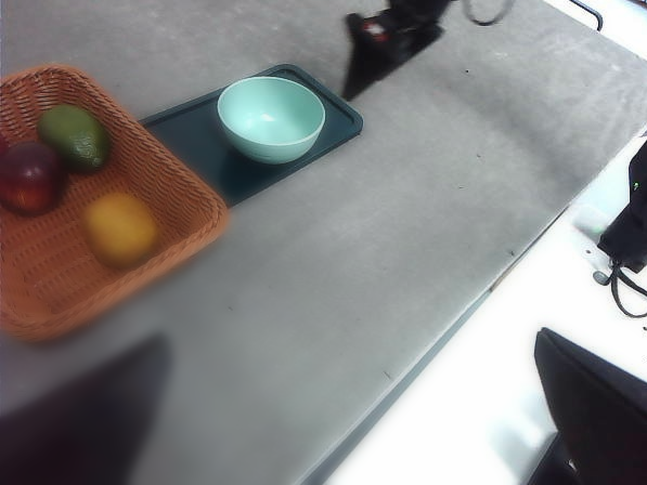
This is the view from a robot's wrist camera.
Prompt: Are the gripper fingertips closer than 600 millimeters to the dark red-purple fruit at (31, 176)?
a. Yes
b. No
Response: a

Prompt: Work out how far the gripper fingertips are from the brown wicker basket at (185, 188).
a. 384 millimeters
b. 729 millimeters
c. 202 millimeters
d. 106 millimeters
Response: a

